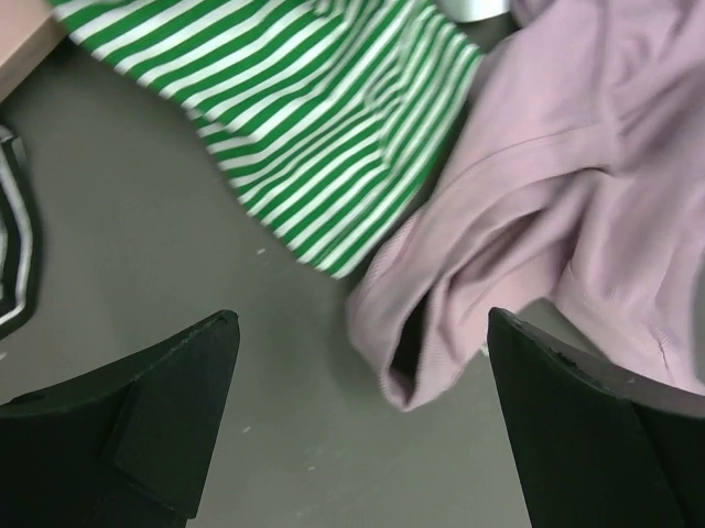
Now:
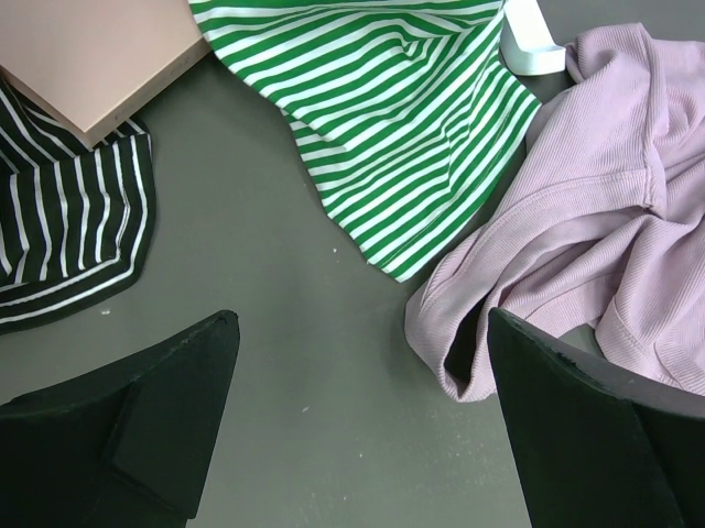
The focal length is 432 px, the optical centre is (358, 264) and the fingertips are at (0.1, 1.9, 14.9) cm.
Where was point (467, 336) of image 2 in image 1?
[411, 337]
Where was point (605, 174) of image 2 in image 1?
[555, 133]
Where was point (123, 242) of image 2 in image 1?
[5, 275]
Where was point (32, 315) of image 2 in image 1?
out of view
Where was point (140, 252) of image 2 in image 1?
[30, 284]
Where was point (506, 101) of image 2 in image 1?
[441, 55]
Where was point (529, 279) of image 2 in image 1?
[477, 261]
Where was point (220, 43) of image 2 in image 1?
[77, 21]
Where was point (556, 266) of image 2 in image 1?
[505, 242]
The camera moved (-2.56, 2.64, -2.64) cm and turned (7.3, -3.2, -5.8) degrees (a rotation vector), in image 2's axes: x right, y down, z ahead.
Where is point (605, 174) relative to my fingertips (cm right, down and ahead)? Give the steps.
In image 1: (555, 133)
Lens distortion: small
Without the rotation = (555, 133) rotated by (-7.3, 3.2, 5.8) degrees = (589, 210)
Disparity in y = 210 - 174 = 36 px
Pixels from centre = 210 - 264 = -54 px
Depth = (focal length · move down - pixels from centre · move ahead) / disparity = (432 · 2.64 - (-54) · (-2.64)) / 36 = (1140.48 - 142.56) / 36 = 997.92 / 36 = 27.7 cm
Right of the camera ≈ 16.1 cm
Down from the camera ≈ -5.9 cm
Offset = (right, down, depth) - fingertips = (16.1, -5.9, 27.7) - (0.1, 1.9, 14.9) = (16.0, -7.8, 12.8) cm
Between the fingers? no
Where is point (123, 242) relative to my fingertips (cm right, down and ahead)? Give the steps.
In image 1: (5, 275)
Lens distortion: small
Without the rotation = (5, 275) rotated by (-7.3, 3.2, 5.8) degrees = (39, 295)
Disparity in x = 39 - 123 = -84 px
Pixels from centre = 39 - 358 = -319 px
Depth = (focal length · move right - pixels from centre · move ahead) / disparity = (432 · (-2.56) - (-319) · (-2.64)) / (-84) = (-1105.92 - 842.16) / (-84) = -1948.08 / (-84) = 23.2 cm
Right of the camera = (x - centre x) · depth / focal length = (123 - 358) · 23.2 / 432 = -12.6 cm
Down from the camera = (y - centre y) · depth / focal length = (242 - 264) · 23.2 / 432 = -1.2 cm
Offset = (right, down, depth) - fingertips = (-12.6, -1.2, 23.2) - (0.1, 1.9, 14.9) = (-12.7, -3.1, 8.3) cm
Between the fingers? no
